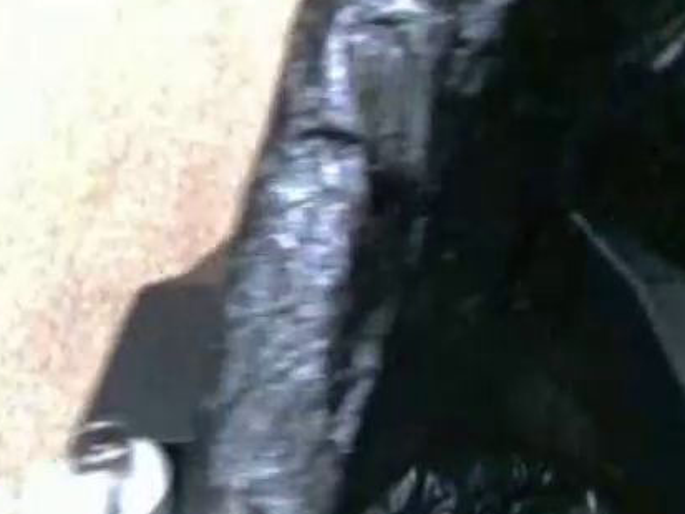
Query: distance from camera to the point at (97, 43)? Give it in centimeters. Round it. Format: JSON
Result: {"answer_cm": 36}
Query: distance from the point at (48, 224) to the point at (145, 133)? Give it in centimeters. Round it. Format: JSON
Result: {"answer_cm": 5}
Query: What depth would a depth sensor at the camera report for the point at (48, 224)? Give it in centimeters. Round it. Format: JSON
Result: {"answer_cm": 33}
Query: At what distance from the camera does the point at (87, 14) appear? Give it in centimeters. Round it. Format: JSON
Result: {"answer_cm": 37}
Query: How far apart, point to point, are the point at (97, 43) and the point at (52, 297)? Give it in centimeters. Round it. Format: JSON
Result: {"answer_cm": 9}
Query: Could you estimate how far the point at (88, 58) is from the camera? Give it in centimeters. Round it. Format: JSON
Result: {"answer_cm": 36}
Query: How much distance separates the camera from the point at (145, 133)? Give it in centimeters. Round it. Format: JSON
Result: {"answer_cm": 35}
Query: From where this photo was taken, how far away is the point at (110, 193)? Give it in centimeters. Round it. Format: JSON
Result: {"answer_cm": 34}
